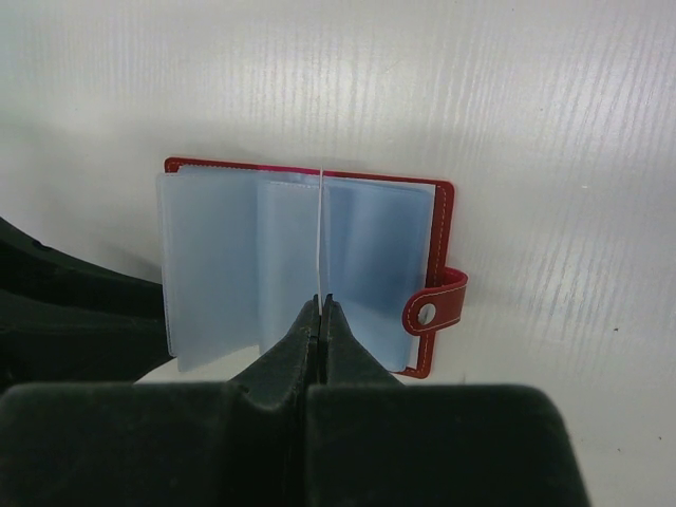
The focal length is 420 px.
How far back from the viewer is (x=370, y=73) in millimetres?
192

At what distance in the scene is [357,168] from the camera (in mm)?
204

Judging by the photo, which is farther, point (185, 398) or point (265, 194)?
point (265, 194)

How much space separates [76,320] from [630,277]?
24.5 centimetres

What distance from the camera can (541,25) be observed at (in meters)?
0.168

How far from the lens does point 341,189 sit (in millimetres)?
202

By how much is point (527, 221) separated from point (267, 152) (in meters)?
0.132

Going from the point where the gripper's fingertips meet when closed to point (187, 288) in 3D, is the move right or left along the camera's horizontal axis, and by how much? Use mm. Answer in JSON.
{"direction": "left", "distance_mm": 71}

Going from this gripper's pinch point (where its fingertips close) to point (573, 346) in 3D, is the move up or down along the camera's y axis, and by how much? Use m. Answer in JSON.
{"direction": "down", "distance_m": 0.024}

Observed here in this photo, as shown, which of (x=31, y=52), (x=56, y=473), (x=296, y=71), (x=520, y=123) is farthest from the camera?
(x=31, y=52)

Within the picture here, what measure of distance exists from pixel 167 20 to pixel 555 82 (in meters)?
0.192

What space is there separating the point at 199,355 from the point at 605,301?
0.661ft

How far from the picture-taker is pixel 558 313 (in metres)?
0.193

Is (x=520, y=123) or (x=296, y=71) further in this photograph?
(x=296, y=71)

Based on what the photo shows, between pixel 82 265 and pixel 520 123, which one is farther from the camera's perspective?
pixel 82 265

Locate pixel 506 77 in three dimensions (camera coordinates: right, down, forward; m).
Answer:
(0.071, -0.076, 0.176)

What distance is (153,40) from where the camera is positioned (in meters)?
0.220

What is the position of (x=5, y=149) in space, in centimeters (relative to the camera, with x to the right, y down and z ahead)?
(-22.0, -7.0, 26.9)

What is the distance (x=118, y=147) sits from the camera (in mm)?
242

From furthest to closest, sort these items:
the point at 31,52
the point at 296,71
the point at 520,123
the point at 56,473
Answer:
the point at 31,52
the point at 296,71
the point at 520,123
the point at 56,473

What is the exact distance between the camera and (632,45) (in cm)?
16.1

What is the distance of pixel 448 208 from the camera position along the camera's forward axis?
19.4 cm

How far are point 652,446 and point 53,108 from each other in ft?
1.231

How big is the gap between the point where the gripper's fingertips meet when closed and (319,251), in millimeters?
65

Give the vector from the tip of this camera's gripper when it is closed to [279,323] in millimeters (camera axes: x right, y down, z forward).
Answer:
(-27, 17, 73)

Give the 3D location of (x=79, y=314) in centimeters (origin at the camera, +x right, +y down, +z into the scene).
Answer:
(-11.7, 2.6, 18.4)

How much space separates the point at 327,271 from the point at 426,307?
0.058m
